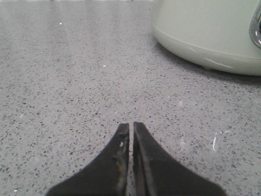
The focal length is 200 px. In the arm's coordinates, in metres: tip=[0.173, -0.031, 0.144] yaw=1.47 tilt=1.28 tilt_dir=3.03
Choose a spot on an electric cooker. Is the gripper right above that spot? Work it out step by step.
Electric cooker: pixel (212, 36)
Spot straight below the gripper: (125, 183)
Error right in the picture ≈ 0.089 m
Error up in the picture ≈ 0.139 m
Picture right, in the arm's axes = (cos(yaw), sin(yaw)) = (cos(1.47), sin(1.47)) = (0.101, 0.995)
Picture up, in the arm's axes = (-sin(yaw), cos(yaw)) = (-0.995, 0.101)
Move = error right × picture right + error up × picture up = 0.089 × (0.101, 0.995) + 0.139 × (-0.995, 0.101) = (-0.129, 0.103) m
New position = tip + move = (0.173, -0.031) + (-0.129, 0.103) = (0.044, 0.072) m
Length of the move = √((-0.129)² + 0.103²) = 0.165 m
Lined up (within 0.02 m)? 0.165 ≥ 0.02, so no
